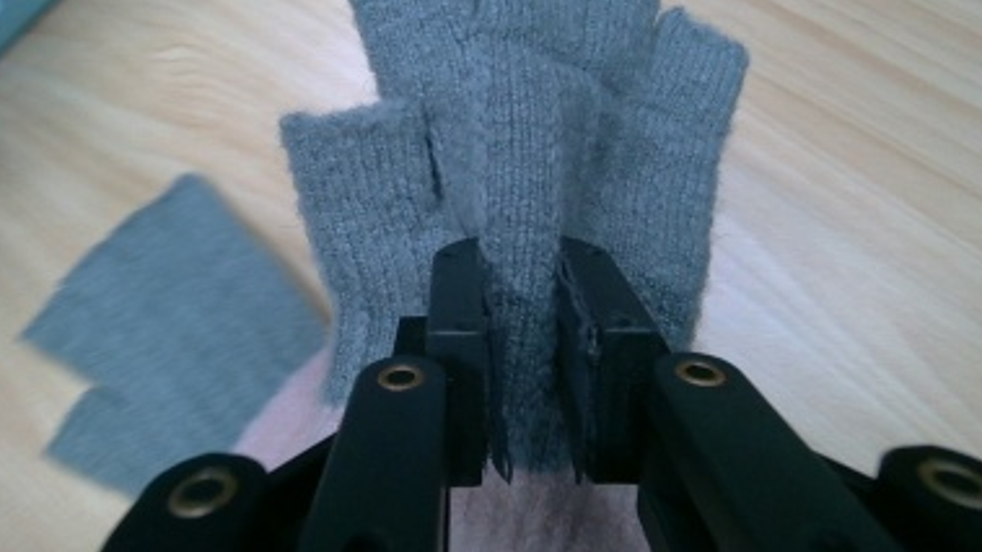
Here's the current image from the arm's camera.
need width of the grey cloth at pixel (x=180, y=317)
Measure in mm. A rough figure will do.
113 mm
